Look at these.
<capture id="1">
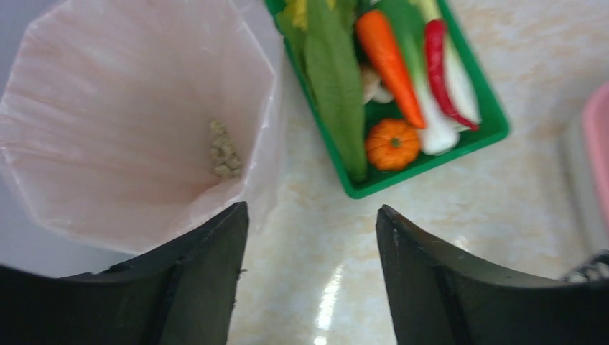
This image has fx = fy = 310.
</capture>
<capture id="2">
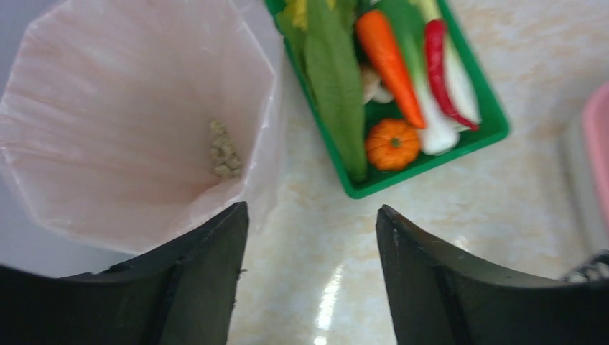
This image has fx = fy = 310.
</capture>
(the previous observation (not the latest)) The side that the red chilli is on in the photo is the right.
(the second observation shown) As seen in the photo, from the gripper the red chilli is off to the right.
